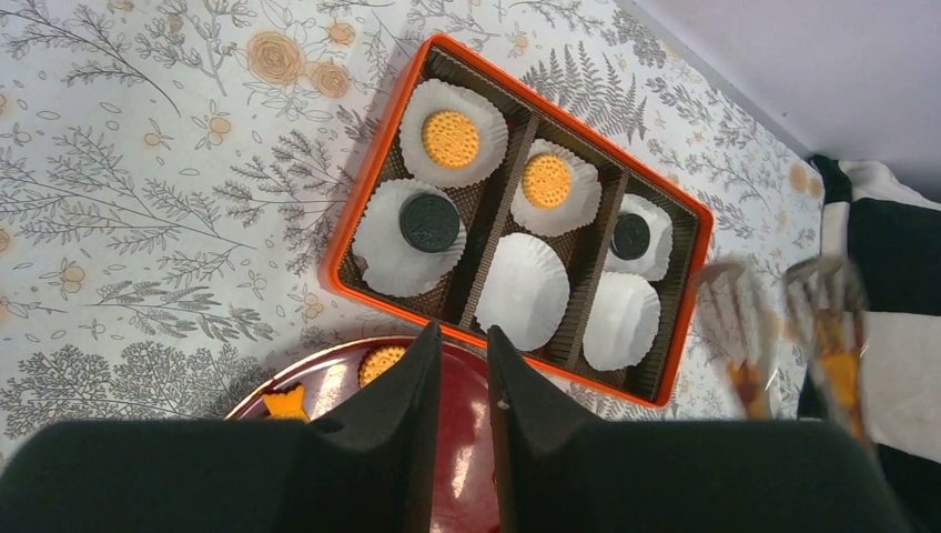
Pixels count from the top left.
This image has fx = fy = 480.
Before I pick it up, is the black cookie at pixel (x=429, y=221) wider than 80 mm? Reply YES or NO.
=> NO
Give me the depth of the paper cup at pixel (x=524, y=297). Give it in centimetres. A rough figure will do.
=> 42 cm
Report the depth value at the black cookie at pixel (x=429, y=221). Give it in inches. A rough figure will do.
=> 15 in
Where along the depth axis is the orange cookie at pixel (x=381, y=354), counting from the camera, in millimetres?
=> 360 mm
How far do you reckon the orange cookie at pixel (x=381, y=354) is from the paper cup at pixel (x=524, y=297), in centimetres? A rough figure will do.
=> 14 cm
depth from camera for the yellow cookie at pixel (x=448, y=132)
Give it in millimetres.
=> 388 mm
